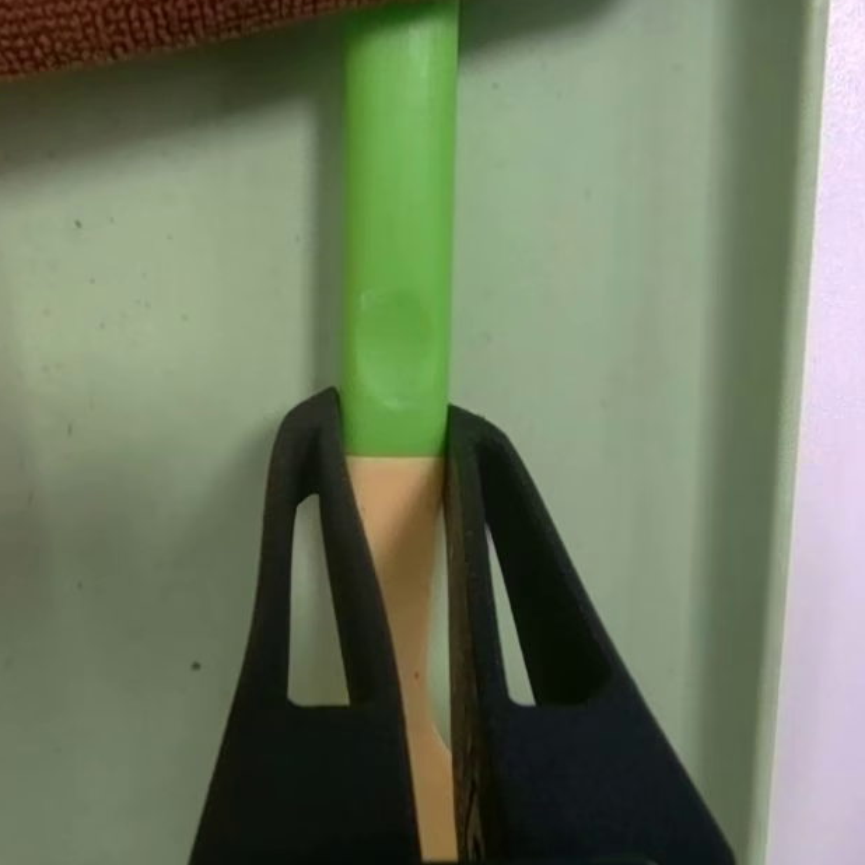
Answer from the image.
Q1. What distance separates the green handle from the camera? Report lengths in centimeters.
A1. ~10.3 cm.

Q2. If you measured the green handle with a tape, what would you get along its longest side? Report lengths in centimeters.
A2. ~5.3 cm.

Q3. Measure the width of the green handle from the image. Report lengths in centimeters.
A3. ~1.3 cm.

